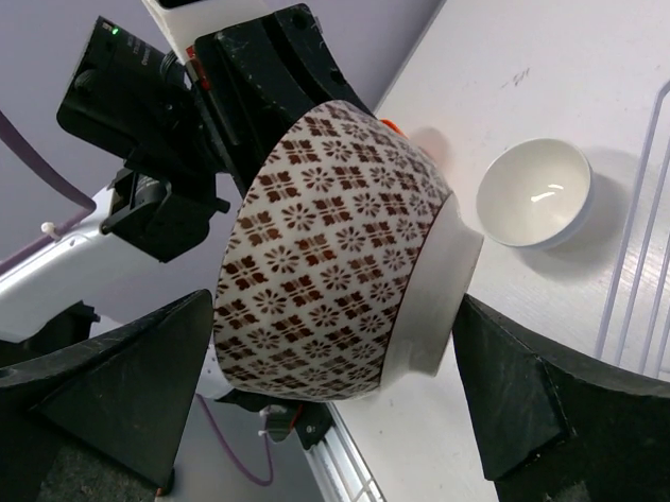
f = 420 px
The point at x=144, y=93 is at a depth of 0.248 m.
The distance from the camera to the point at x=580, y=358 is 0.087 m.
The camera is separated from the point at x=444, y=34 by 0.686 m.
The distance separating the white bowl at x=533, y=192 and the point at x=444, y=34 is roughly 0.380 m.
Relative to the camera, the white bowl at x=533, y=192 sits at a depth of 0.452 m.
